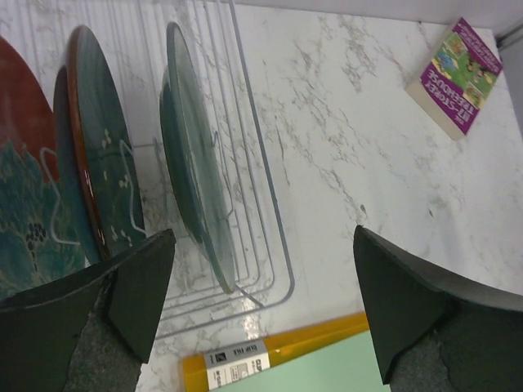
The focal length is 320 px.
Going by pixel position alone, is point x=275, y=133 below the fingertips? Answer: No.
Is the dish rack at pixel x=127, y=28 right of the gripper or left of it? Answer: The dish rack at pixel x=127, y=28 is positioned to the gripper's left.
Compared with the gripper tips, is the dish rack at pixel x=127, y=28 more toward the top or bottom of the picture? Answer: The dish rack at pixel x=127, y=28 is nearer the top of the picture than the gripper tips.
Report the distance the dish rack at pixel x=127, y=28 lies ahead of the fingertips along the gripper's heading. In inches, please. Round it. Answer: In the gripper's forward direction, the gap from the tips to the dish rack at pixel x=127, y=28 measures 13 in.
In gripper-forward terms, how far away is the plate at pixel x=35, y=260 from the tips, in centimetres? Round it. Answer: Along where the gripper points, the separation between its tips and the plate at pixel x=35, y=260 is 4 cm.
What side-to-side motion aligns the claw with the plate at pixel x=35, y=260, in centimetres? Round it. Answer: Taken left-right from the claw, the plate at pixel x=35, y=260 is located 17 cm to the left.
